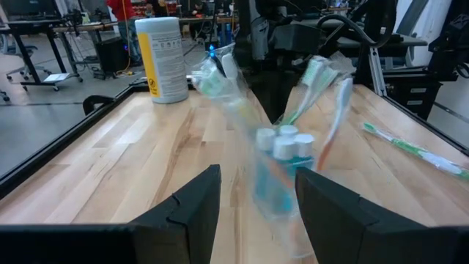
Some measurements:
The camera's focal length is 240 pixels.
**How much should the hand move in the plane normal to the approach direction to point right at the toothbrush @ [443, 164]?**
28.7cm right, 10.0cm down.

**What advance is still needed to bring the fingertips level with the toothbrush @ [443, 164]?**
About 20.7cm.

